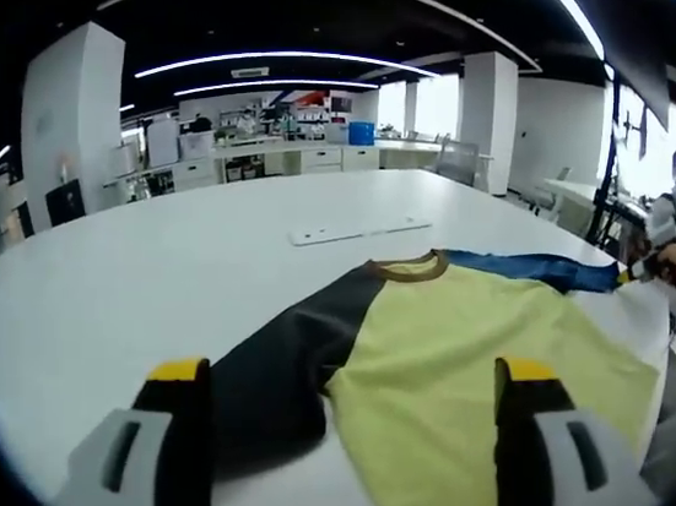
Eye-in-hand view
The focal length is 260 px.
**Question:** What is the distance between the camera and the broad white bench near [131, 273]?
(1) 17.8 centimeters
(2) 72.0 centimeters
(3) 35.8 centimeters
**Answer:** 3

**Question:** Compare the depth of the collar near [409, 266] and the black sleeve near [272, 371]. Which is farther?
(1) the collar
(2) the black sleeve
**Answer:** 1

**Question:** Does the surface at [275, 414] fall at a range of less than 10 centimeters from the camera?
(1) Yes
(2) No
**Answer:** 2

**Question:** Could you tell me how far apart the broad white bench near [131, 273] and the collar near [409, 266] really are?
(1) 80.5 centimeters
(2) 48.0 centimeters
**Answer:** 2

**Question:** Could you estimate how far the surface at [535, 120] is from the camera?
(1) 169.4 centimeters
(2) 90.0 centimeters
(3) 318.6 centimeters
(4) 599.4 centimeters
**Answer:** 3

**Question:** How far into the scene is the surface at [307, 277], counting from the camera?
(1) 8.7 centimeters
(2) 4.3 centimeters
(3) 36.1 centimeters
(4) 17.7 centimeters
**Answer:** 3

